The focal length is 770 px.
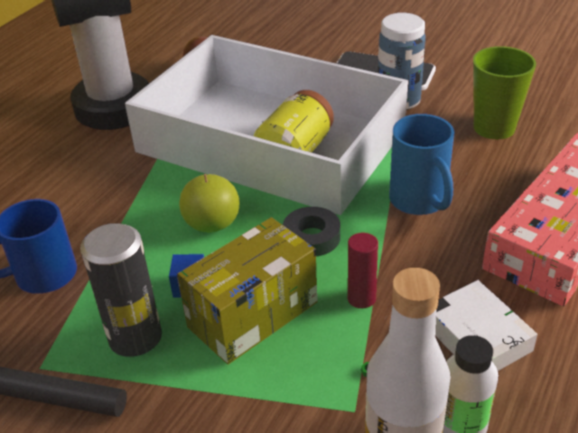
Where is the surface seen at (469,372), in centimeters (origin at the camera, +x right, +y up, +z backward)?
(14.5, -12.6, -62.0)

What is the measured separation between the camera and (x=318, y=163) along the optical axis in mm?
879

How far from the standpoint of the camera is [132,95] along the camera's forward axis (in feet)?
3.514

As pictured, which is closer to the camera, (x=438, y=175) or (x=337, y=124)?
(x=438, y=175)

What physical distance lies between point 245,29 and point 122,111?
0.323 m

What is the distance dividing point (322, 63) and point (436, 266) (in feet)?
1.138

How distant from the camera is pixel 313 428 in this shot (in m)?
0.691

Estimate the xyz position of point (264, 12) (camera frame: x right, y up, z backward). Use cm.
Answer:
(-4.2, 35.1, -132.9)

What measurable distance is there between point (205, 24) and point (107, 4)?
0.344 m

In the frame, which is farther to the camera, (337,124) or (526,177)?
(337,124)

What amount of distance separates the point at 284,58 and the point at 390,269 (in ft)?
1.226

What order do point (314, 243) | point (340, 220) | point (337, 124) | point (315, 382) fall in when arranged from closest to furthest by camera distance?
1. point (315, 382)
2. point (314, 243)
3. point (340, 220)
4. point (337, 124)

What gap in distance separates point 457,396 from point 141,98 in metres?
0.574

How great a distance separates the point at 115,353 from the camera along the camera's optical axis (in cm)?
76.2

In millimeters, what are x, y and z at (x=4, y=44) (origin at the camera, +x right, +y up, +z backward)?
(-463, 280, -1275)

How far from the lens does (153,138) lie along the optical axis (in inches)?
39.09

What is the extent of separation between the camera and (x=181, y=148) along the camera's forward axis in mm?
978

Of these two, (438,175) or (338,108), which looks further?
(338,108)

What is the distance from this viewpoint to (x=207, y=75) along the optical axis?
3.677ft

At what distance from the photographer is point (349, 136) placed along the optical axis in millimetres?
1029

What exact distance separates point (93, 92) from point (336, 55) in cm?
37.8

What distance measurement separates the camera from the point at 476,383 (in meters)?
0.623

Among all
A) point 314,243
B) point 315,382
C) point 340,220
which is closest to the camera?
point 315,382
